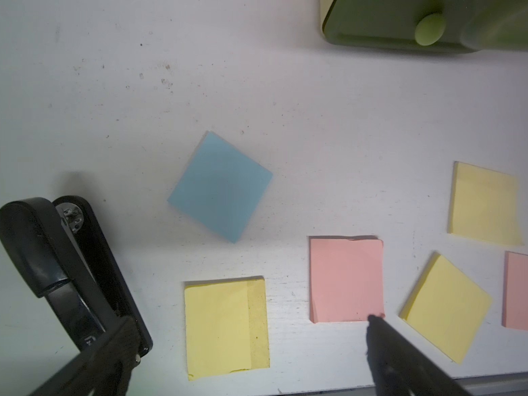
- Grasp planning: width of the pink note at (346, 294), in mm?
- 76mm
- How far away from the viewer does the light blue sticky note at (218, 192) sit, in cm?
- 22.8cm
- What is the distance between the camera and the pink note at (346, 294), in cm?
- 22.8cm
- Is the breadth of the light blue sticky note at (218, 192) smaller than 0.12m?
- yes
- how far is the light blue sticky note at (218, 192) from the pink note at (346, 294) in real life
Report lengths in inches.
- 6.3in
